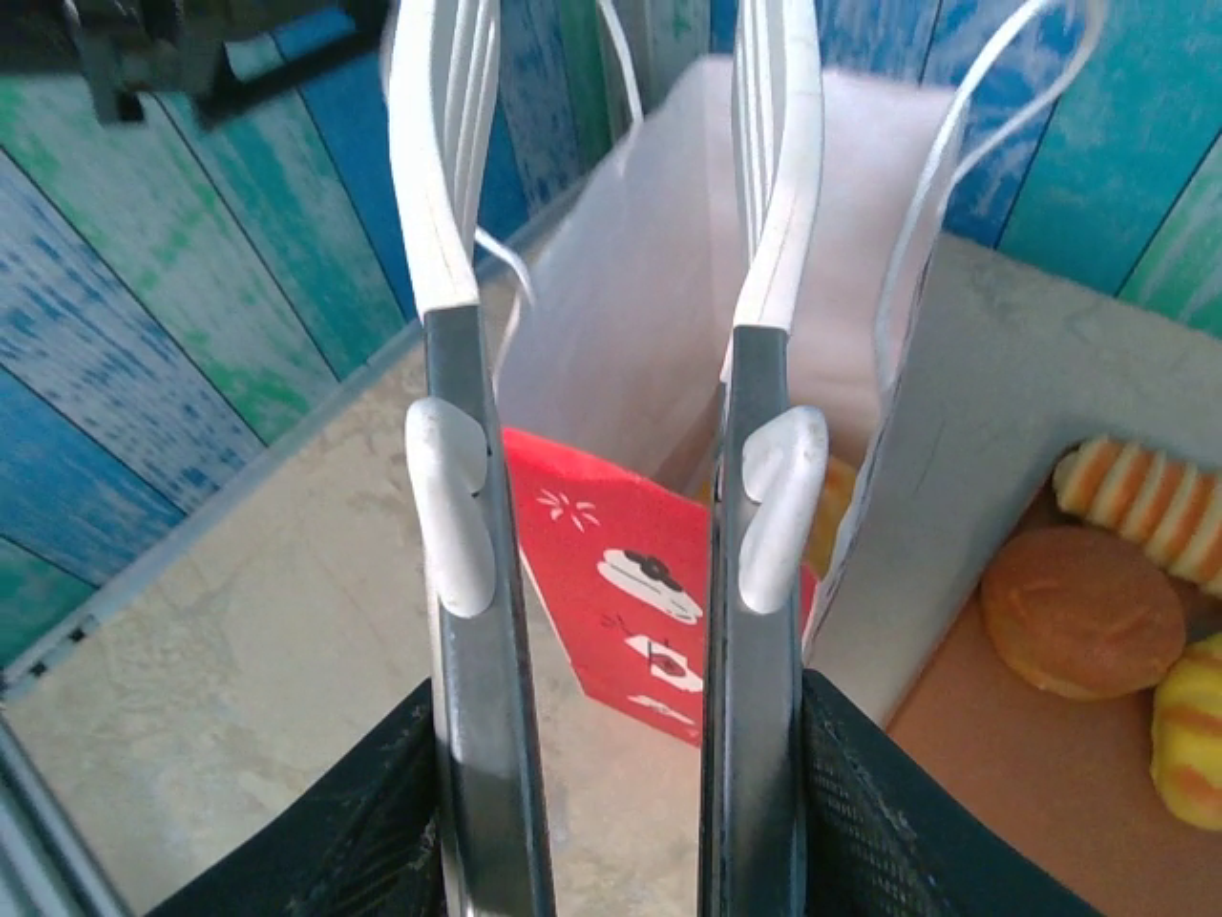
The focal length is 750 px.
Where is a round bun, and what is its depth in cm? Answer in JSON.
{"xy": [1083, 612], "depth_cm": 37.9}
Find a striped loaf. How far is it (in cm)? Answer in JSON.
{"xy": [1146, 507], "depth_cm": 41.4}
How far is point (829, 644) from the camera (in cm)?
43.6
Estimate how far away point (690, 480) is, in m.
0.495
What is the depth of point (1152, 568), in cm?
39.3
